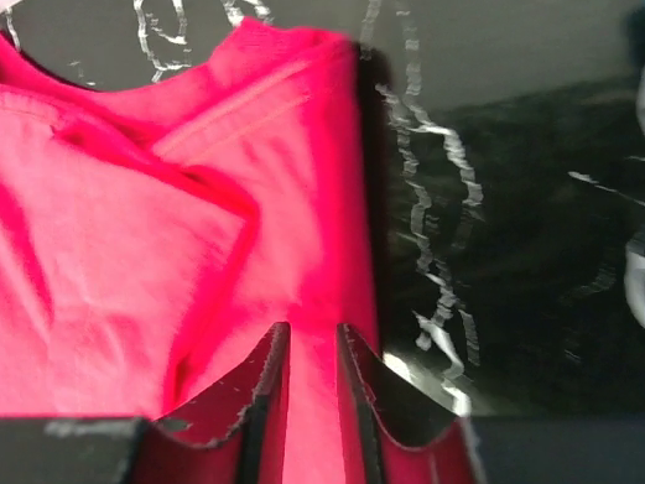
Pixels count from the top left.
<question>How far from the camera would you say the spot at pixel (x=30, y=281) is?
Options: 11.3 cm | 21.7 cm</question>
<answer>21.7 cm</answer>
<question>Range to the spot at pixel (x=41, y=35)?
Options: 20.4 cm | 37.7 cm</question>
<answer>20.4 cm</answer>
<question>Estimate the real-world distance between the spot at pixel (x=41, y=35) and the spot at pixel (x=249, y=178).
Options: 6.0 cm | 12.7 cm</question>
<answer>12.7 cm</answer>
<question>Measure the straight-line distance from the spot at pixel (x=498, y=202) to the spot at pixel (x=30, y=281).
Options: 20.3 cm | 14.2 cm | 29.0 cm | 9.9 cm</question>
<answer>20.3 cm</answer>
<question>Ranking the spot at pixel (x=336, y=323) and the spot at pixel (x=502, y=29) by distance from the camera, which comes out farther?
Options: the spot at pixel (x=336, y=323) | the spot at pixel (x=502, y=29)</question>
<answer>the spot at pixel (x=336, y=323)</answer>
<question>Find the depth of the spot at pixel (x=552, y=411).
Options: 13.0 cm | 7.1 cm</question>
<answer>13.0 cm</answer>
